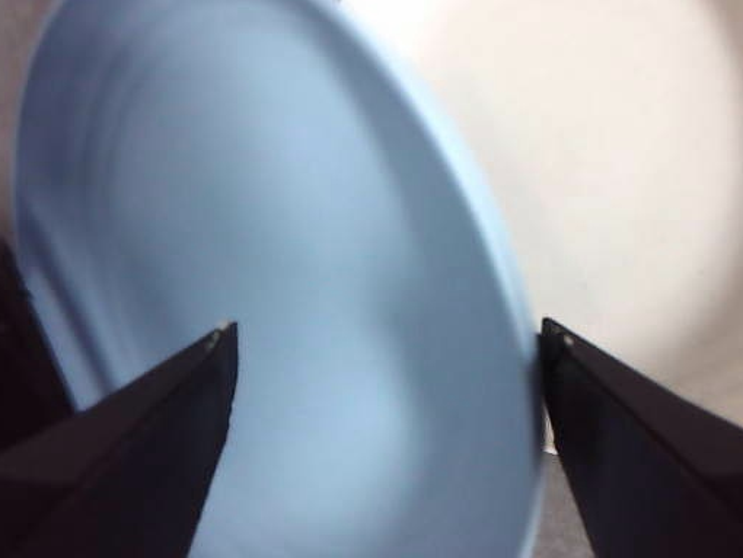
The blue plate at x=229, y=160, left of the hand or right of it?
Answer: Should be left.
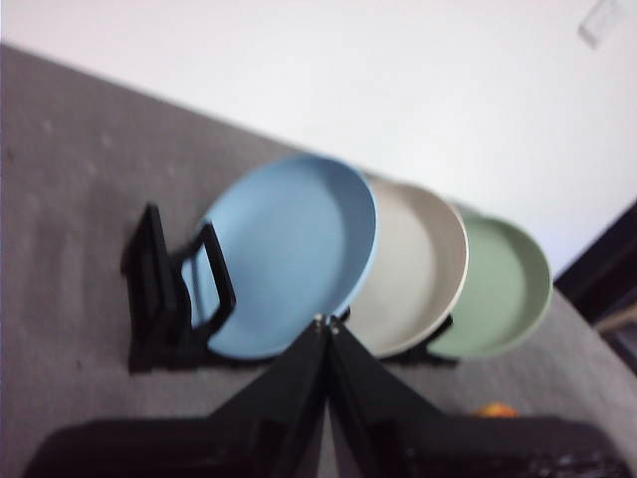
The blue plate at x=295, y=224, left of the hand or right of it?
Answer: Should be left.
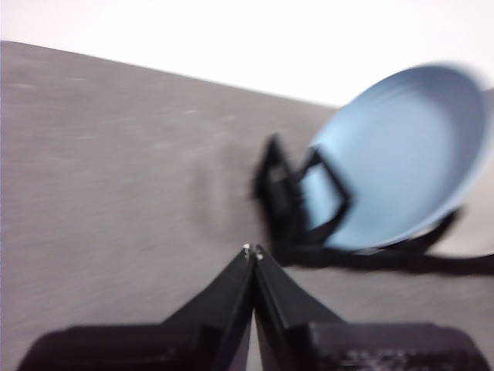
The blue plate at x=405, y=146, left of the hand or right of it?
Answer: Should be right.
